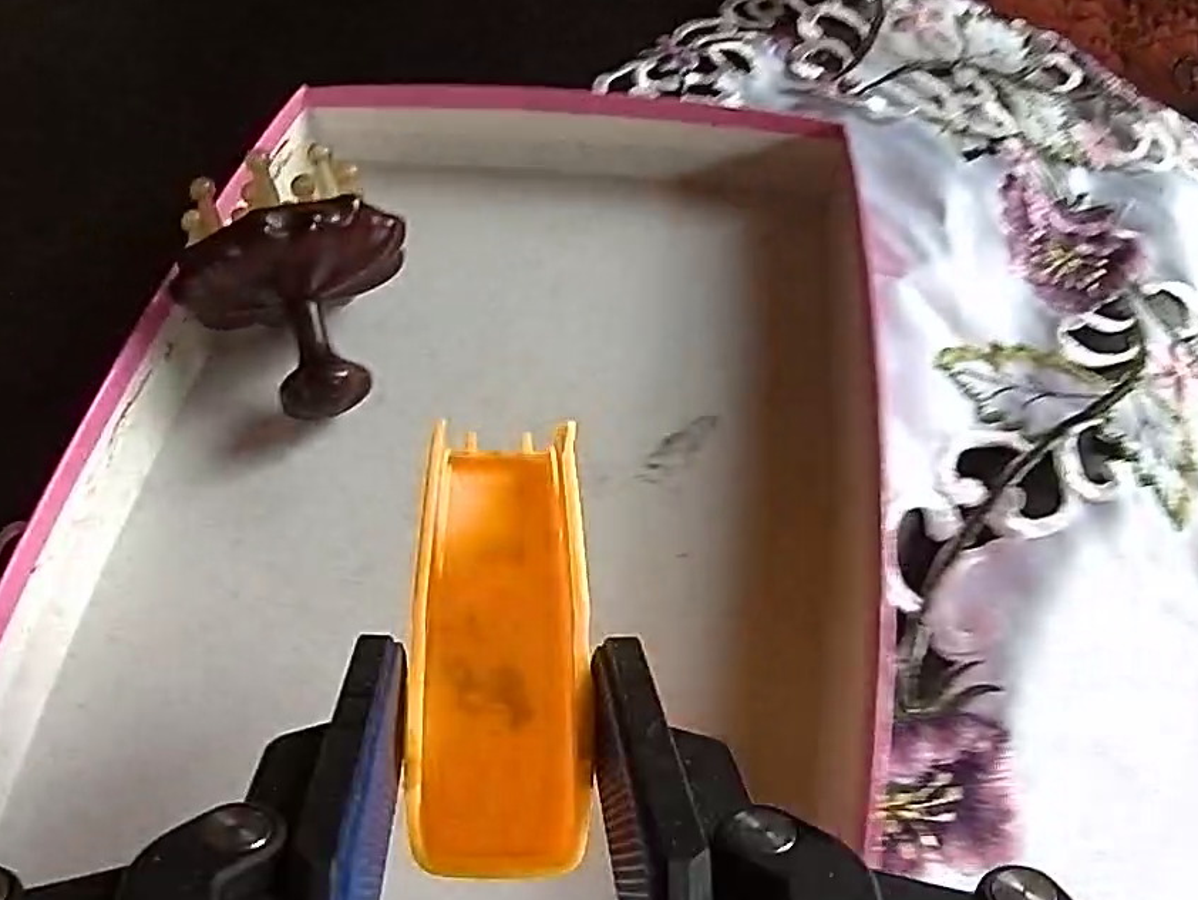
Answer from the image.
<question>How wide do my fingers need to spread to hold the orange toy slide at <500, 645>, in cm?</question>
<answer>From the image, the width of the orange toy slide at <500, 645> is estimated at 2.5 centimeters.</answer>
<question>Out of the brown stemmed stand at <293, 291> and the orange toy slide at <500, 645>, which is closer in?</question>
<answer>From the camera's viewpoint, the closer of the brown stemmed stand at <293, 291> and the orange toy slide at <500, 645> is the orange toy slide.</answer>
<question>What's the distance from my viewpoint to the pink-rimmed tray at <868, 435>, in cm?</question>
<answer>In camera coordinates, the pink-rimmed tray at <868, 435> has a depth of 18.5 centimeters.</answer>
